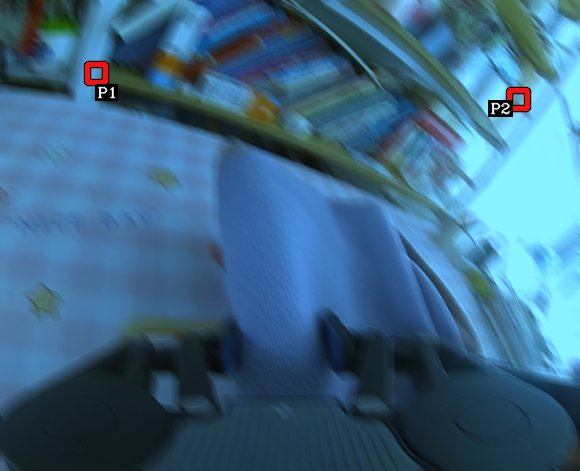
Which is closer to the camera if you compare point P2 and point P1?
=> point P1
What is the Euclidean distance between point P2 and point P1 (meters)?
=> 0.975
